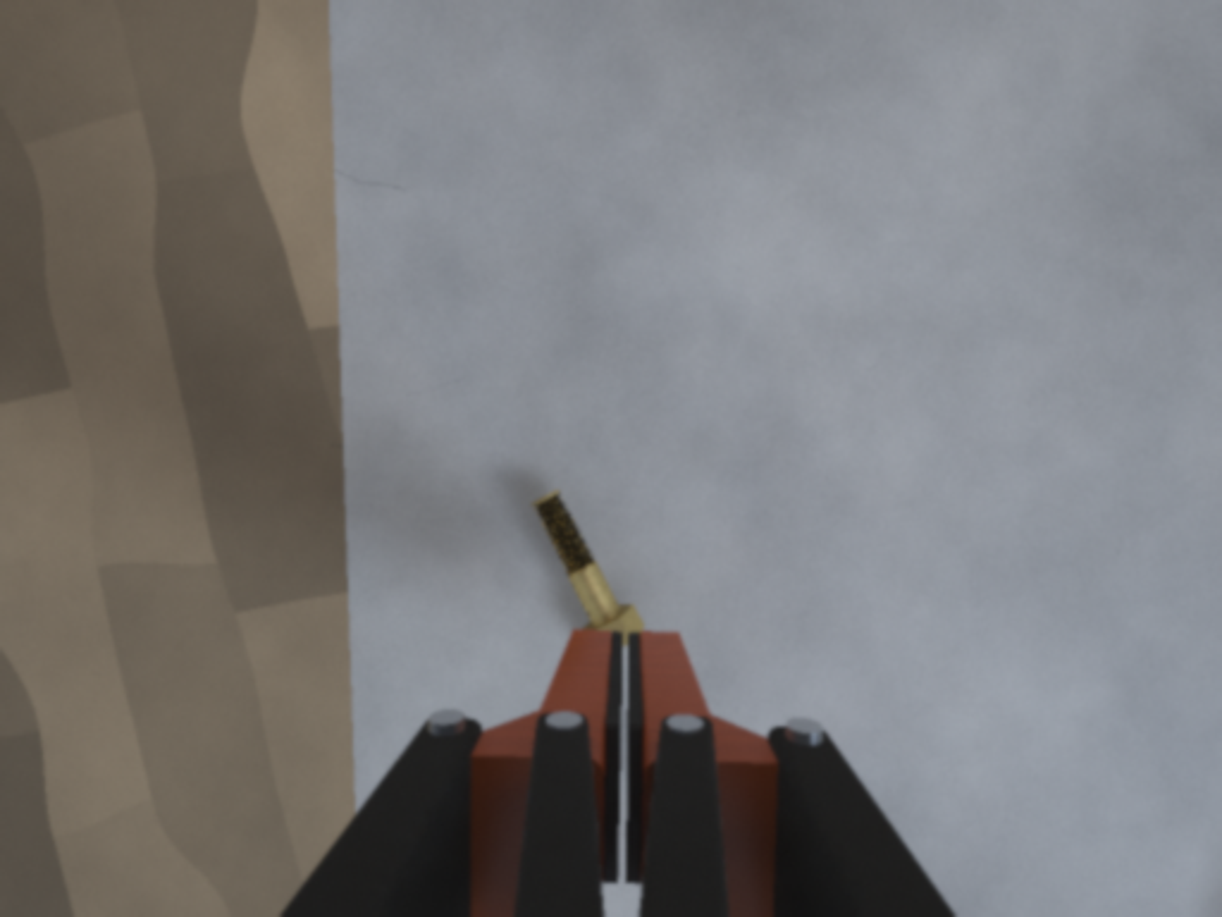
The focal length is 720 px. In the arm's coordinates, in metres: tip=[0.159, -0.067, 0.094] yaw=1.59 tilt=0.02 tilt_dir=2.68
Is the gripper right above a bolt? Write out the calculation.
Bolt: pixel (585, 569)
Going straight down, the gripper lands at: (624, 643)
Error right in the image ≈ -0.010 m
Error up in the image ≈ 0.017 m
Image right, in the arm's axes = (cos(yaw), sin(yaw)) = (cos(1.59), sin(1.59)) = (-0.019, 1.000)
Image up, in the arm's axes = (-sin(yaw), cos(yaw)) = (-1.000, -0.019)
Move = error right × image right + error up × image up = -0.010 × (-0.019, 1.000) + 0.017 × (-1.000, -0.019) = (-0.017, -0.010) m
Target = tip + move = (0.159, -0.067) + (-0.017, -0.010) = (0.142, -0.077) m
Distance to move = √((-0.017)² + (-0.010)²) = 0.01972 m
Lined up (within 0.02 m)? 0.01972 < 0.02, so yes
